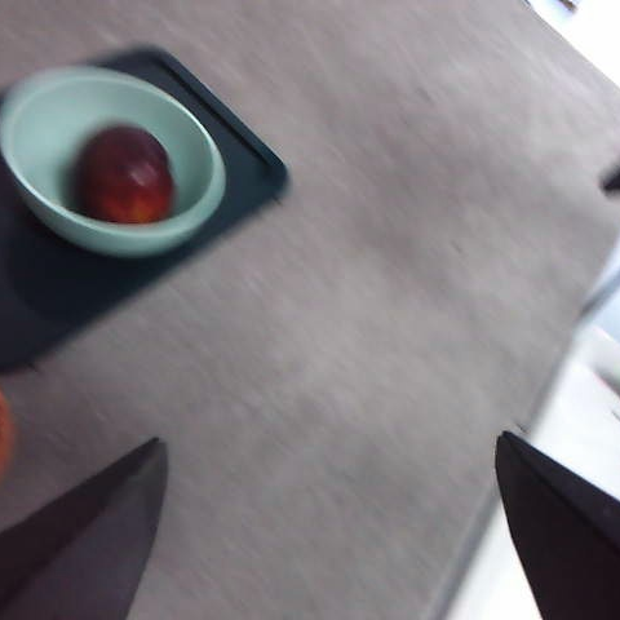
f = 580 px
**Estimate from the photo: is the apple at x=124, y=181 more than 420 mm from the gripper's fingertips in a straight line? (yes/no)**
no

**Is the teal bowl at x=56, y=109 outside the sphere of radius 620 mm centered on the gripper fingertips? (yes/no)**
no

